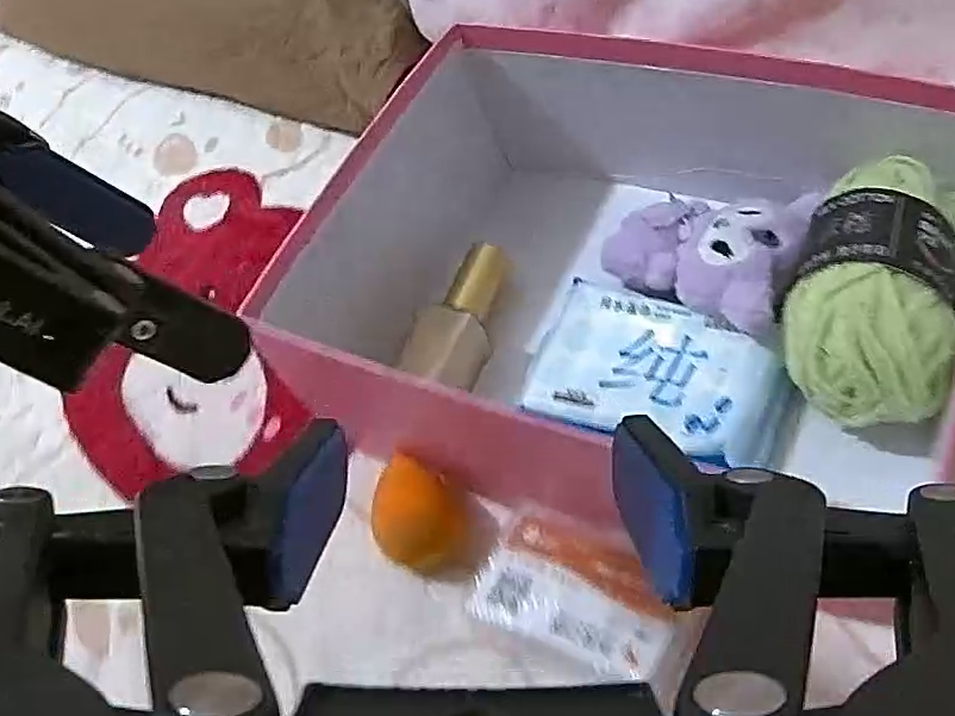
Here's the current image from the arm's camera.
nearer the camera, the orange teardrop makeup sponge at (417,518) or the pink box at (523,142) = orange teardrop makeup sponge
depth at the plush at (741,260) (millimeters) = 398
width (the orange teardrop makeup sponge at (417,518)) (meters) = 0.047
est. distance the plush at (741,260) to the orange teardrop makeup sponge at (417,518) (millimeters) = 186
